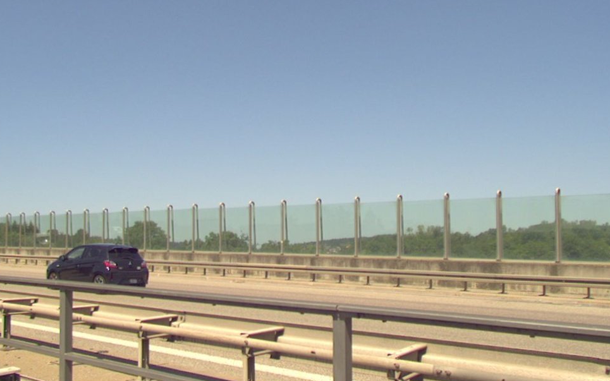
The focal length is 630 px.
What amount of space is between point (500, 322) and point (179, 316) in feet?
22.4

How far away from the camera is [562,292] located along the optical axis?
2203 centimetres

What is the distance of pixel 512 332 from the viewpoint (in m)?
11.9

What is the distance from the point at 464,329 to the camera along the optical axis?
12490mm

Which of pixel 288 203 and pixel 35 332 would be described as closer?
pixel 35 332

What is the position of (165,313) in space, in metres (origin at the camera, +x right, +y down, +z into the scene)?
(-3.09, 2.65, 13.63)

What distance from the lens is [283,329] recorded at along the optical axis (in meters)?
11.3

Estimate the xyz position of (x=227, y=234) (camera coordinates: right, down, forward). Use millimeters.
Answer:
(-3968, 2160, 31886)

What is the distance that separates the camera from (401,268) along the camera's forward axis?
83.9 ft

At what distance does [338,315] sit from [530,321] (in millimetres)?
4250

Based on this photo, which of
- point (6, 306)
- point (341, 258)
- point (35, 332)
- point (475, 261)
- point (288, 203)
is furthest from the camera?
point (288, 203)

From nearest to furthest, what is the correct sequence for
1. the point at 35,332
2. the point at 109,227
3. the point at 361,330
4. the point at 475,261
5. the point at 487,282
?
the point at 35,332, the point at 361,330, the point at 487,282, the point at 475,261, the point at 109,227

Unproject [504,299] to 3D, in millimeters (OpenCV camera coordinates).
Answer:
(6529, 3532, 21407)

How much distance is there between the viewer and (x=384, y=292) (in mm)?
24045

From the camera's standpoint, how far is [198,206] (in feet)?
108

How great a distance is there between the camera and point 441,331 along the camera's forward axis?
12.0 metres

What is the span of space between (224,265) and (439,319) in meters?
18.5

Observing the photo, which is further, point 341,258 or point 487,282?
point 341,258

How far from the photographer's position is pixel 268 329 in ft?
37.3

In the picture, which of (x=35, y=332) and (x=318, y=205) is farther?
(x=318, y=205)

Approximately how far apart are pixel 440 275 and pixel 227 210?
12416 mm

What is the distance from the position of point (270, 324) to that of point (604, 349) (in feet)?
18.4

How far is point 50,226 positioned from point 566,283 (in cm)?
3233
